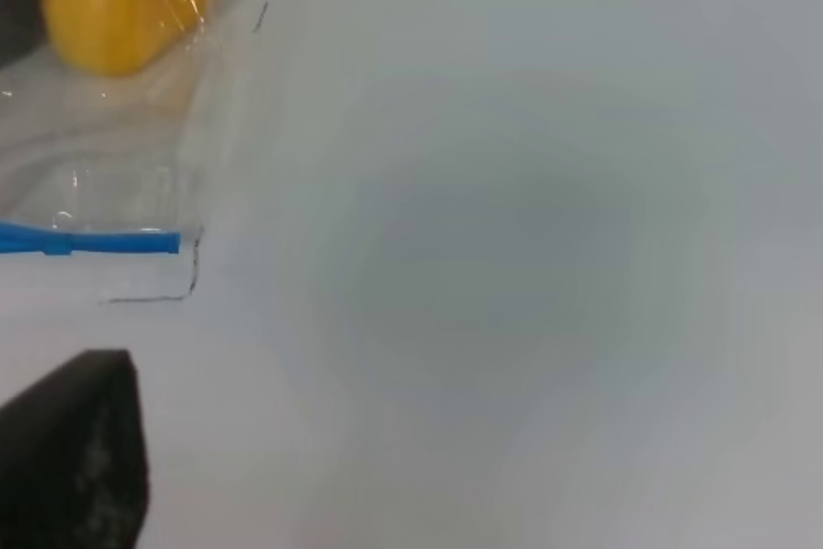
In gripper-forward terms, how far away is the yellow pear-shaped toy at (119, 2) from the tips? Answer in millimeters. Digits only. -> 392
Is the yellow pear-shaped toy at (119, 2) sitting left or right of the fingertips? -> left
